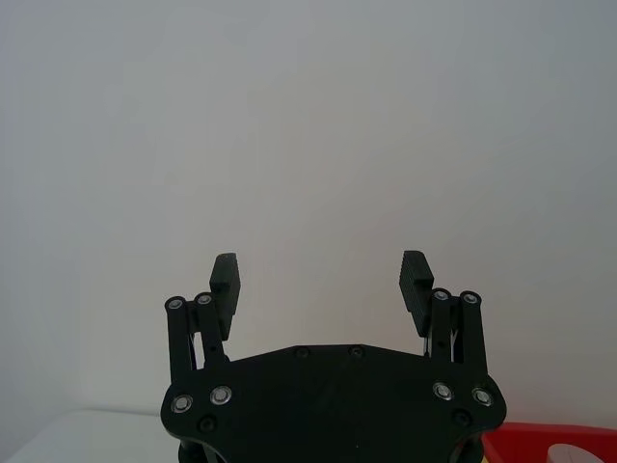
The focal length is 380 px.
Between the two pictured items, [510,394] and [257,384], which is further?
[510,394]

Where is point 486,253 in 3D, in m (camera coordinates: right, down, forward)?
(0.221, 0.025, 0.466)

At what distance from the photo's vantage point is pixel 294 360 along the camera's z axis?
0.382 feet

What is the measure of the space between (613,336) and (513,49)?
1.252ft

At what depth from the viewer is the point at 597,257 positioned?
1.534 ft

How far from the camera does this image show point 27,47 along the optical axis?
1.420ft

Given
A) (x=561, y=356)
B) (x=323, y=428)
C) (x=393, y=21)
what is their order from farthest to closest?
(x=561, y=356), (x=393, y=21), (x=323, y=428)

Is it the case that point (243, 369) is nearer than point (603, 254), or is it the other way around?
point (243, 369)

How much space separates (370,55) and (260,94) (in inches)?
5.15

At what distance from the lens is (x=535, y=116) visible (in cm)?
43.3

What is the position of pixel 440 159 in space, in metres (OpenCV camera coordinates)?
(0.156, -0.086, 0.445)

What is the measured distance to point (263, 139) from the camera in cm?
44.5

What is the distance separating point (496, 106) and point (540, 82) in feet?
0.18

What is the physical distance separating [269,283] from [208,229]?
0.324 ft

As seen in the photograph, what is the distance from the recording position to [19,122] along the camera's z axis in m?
0.45

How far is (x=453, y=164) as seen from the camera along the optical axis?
0.45 m

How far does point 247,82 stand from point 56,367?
0.45m

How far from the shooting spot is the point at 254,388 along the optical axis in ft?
0.35

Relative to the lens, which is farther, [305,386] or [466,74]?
[466,74]

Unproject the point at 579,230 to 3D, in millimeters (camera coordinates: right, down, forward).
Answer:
(333, -4, 459)

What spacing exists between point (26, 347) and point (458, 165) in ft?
1.99

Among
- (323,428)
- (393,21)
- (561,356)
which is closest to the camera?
(323,428)

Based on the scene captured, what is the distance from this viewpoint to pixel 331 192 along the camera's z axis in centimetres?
45.4
